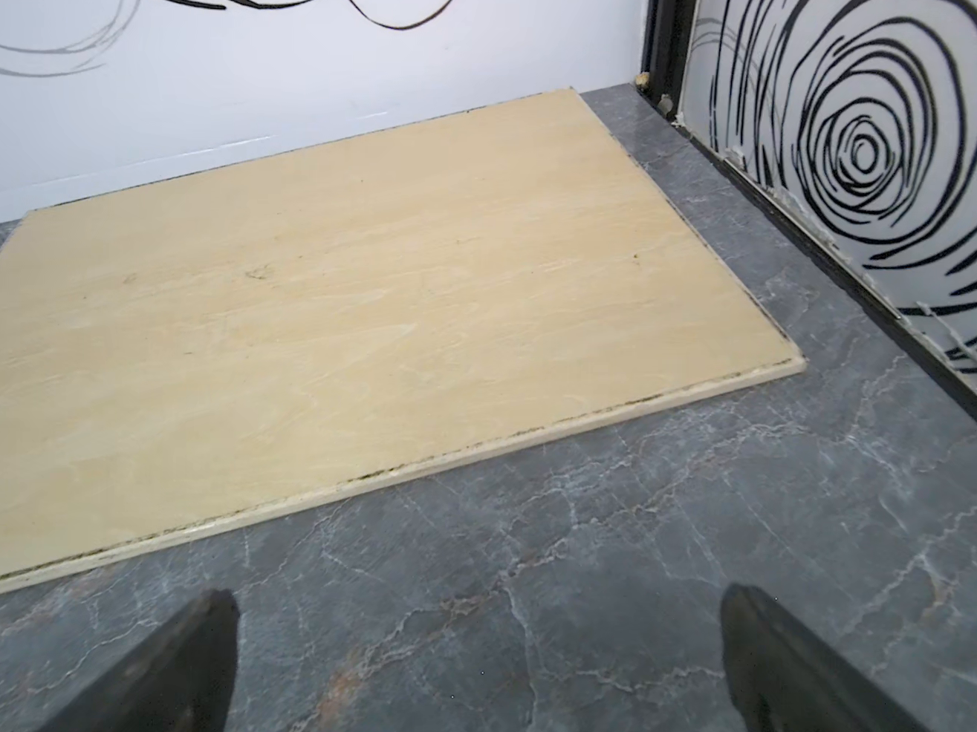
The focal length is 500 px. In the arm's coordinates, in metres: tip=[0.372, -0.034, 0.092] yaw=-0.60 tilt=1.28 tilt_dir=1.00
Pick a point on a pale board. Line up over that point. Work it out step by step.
Pale board: pixel (323, 316)
Spot straight below the gripper: (508, 718)
Error right in the image ≈ -0.096 m
Error up in the image ≈ 0.167 m
Image right, in the arm's axes = (cos(yaw), sin(yaw)) = (cos(-0.60), sin(-0.60)) = (0.825, -0.565)
Image up, in the arm's axes = (-sin(yaw), cos(yaw)) = (0.565, 0.825)
Move = error right · image right + error up · image up = -0.096 · (0.825, -0.565) + 0.167 · (0.565, 0.825) = (0.015, 0.192) m
Goal = tip + move = (0.372, -0.034) + (0.015, 0.192) = (0.387, 0.158) m
Length of the move = √(0.015² + 0.192²) = 0.193 m
Lined up to begin with (within 0.02 m)? 0.193 ≥ 0.02, so no
